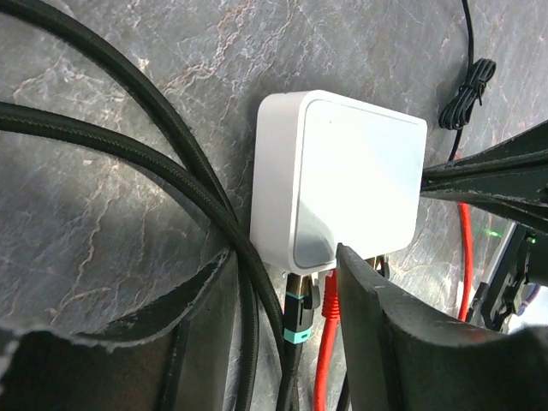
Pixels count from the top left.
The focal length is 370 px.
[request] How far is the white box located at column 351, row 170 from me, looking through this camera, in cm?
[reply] about 15.1 centimeters
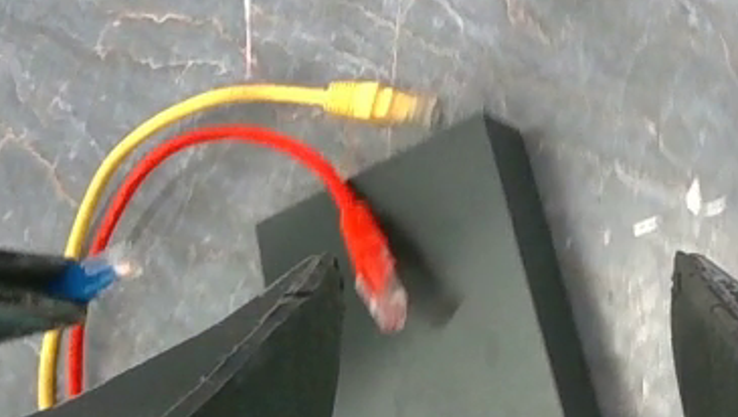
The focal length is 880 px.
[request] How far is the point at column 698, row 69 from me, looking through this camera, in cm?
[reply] about 25.2 centimeters
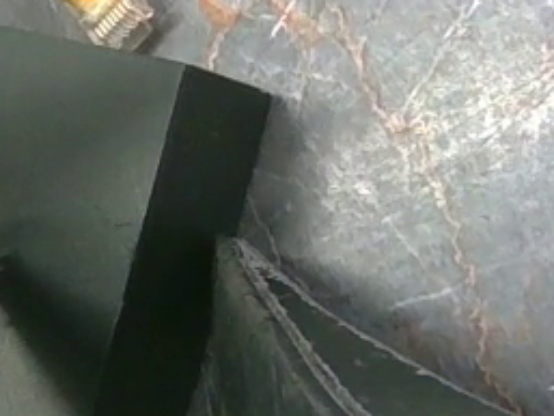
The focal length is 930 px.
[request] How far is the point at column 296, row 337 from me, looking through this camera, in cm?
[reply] about 10.3 centimeters
